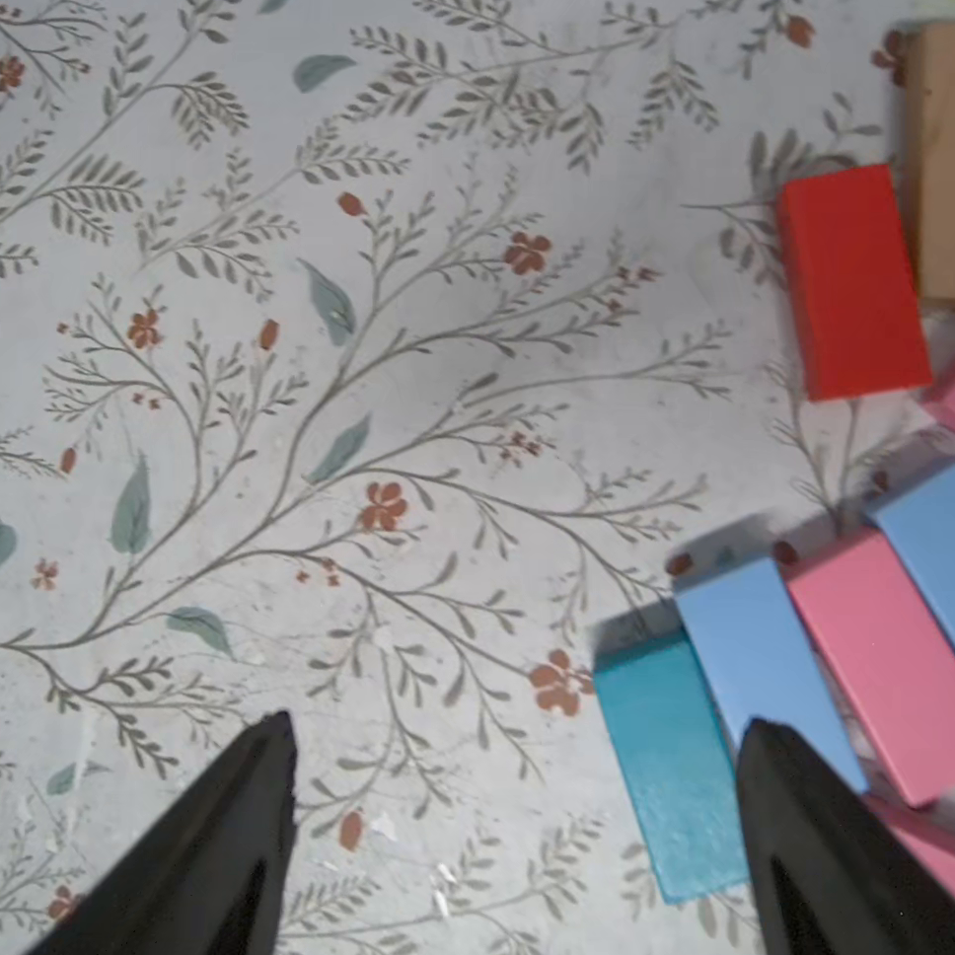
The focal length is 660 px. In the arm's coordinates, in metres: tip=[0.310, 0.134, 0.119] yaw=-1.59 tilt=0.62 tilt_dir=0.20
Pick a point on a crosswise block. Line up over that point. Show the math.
Crosswise block: at (648, 683)
Spot straight below the gripper: (586, 612)
Gap right in the picture: about 0.017 m
Gap up in the picture: about -0.015 m
Picture right, in the arm's axes = (cos(yaw), sin(yaw)) = (cos(-1.59), sin(-1.59)) = (-0.019, -1.000)
Picture up, in the arm's axes = (-sin(yaw), cos(yaw)) = (1.000, -0.019)
Move = gap right * picture right + gap up * picture up = 0.017 * (-0.019, -1.000) + (-0.015) * (1.000, -0.019) = (-0.015, -0.017) m
New position = tip + move = (0.310, 0.134) + (-0.015, -0.017) = (0.295, 0.117) m
Distance to move = sqrt((-0.015)^2 + (-0.017)^2) = 0.023 m
Lined up before the move (within 0.02 m)? 0.023 >= 0.02, so no
